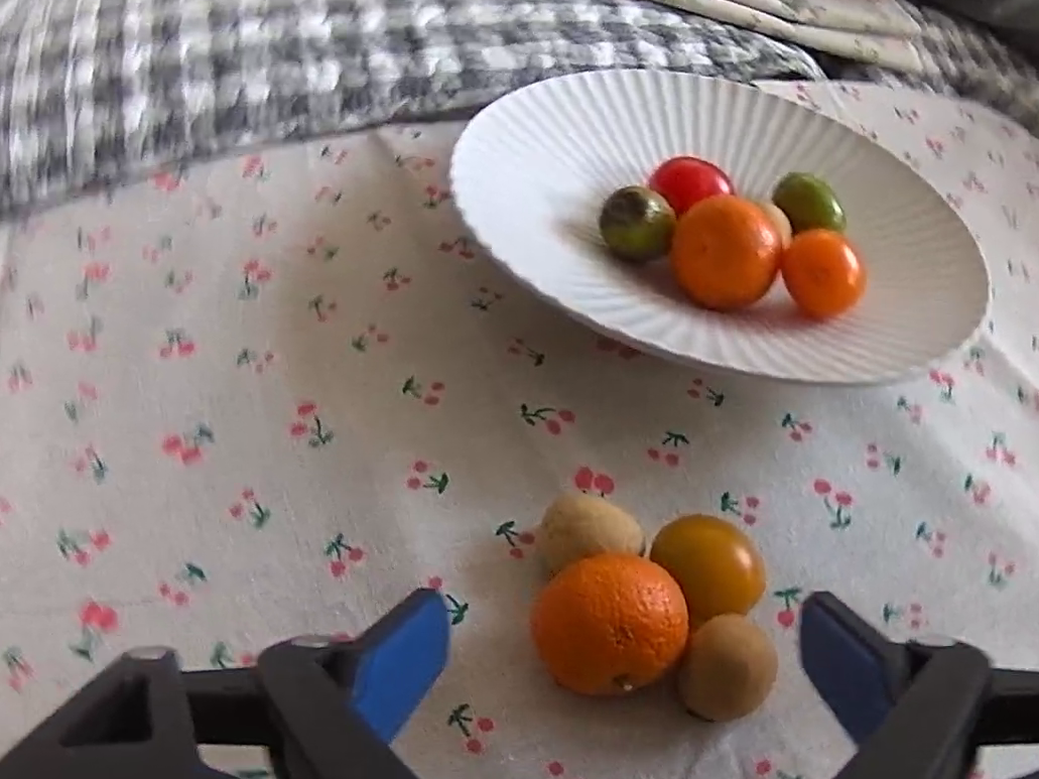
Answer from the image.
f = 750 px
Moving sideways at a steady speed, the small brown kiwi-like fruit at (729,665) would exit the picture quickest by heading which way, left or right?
Right.

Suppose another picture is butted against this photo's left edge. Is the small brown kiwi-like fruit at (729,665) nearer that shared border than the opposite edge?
No.

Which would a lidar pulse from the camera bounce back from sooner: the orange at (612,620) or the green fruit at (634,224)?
The orange.

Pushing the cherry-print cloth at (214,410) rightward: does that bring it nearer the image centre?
Yes.

